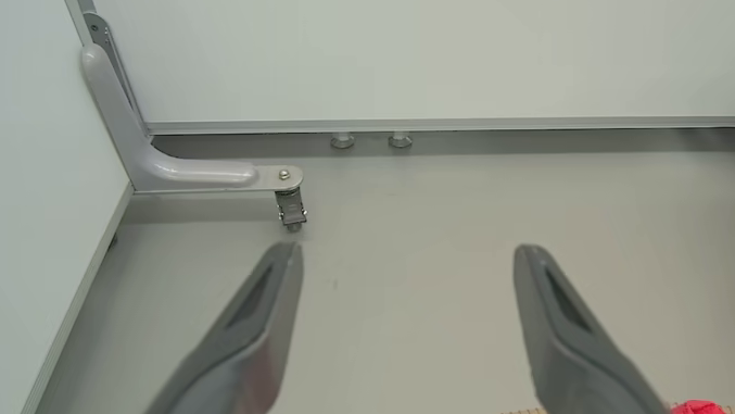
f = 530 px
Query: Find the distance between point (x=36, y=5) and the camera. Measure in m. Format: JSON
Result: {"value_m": 0.485}
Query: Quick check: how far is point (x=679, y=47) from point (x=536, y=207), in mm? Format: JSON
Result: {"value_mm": 287}
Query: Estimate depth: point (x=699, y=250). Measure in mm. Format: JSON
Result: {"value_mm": 683}
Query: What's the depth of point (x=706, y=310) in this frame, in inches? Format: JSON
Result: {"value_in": 24.2}
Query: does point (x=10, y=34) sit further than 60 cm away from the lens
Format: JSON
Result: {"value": false}
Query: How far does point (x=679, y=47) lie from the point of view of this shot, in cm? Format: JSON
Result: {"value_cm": 70.7}
